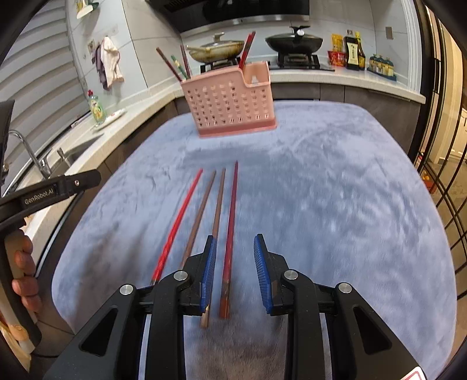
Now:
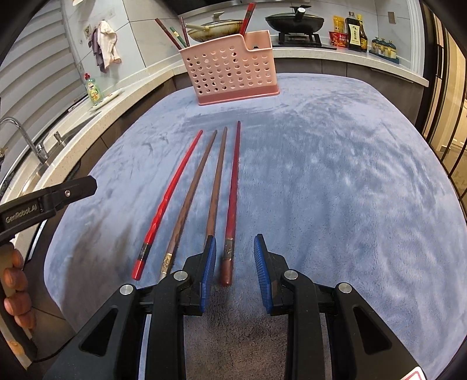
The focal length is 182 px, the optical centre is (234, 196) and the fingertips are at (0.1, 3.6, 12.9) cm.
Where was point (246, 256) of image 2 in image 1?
[239, 295]
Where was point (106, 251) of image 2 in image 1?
[116, 281]
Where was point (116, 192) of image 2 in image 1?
[122, 226]
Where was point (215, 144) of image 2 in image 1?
[214, 186]
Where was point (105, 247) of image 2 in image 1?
[115, 278]
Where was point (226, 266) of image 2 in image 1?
[223, 303]
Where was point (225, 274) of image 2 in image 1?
[222, 309]
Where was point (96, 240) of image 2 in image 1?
[106, 270]
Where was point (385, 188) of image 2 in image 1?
[368, 232]
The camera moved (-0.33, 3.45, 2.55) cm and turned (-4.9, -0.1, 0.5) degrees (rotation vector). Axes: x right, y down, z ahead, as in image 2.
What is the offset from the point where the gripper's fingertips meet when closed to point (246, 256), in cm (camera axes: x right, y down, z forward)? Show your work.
Match in image 1: (239, 295)
Lens distortion: too large to triangulate
Depth by eye ≈ 14.0 cm
Right of the camera ≈ 0.9 cm
Down from the camera ≈ 4.8 cm
From the fingertips = (right, down, depth) - fingertips = (0.9, 4.8, 14.0) - (0.1, 3.6, 12.9) = (0.8, 1.2, 1.1) cm
Between the fingers? maybe
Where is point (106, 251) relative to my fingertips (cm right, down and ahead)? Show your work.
Match in image 1: (116, 281)
Lens distortion: too large to triangulate
Depth by eye ≈ 17.3 cm
Right of the camera ≈ -15.7 cm
Down from the camera ≈ 6.7 cm
From the fingertips = (right, down, depth) - fingertips = (-15.7, 6.7, 17.3) - (0.1, 3.6, 12.9) = (-15.8, 3.1, 4.4) cm
Between the fingers? no
